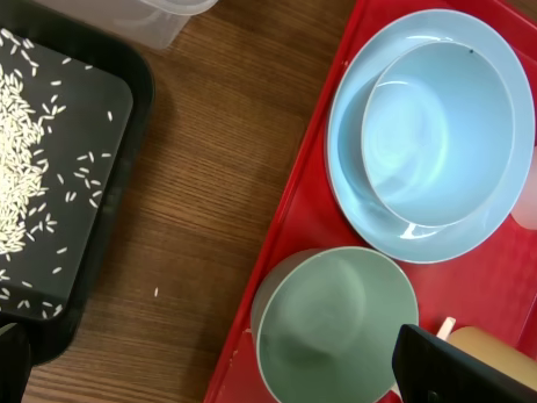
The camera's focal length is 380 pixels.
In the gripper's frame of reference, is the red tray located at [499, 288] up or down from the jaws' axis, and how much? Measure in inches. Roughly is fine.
5 in down
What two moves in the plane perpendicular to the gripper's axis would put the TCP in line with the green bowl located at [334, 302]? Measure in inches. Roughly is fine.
4 in right / 5 in down
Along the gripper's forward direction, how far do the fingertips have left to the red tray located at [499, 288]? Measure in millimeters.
~201 mm
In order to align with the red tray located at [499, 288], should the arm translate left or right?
Right
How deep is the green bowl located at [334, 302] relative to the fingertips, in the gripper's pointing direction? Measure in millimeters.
~161 mm
